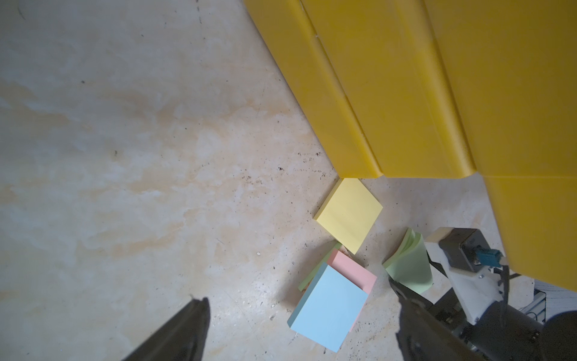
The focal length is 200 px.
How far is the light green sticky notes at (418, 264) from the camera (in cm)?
28.6
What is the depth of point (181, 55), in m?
0.188
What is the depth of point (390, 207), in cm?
30.3
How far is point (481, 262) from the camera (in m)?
0.193
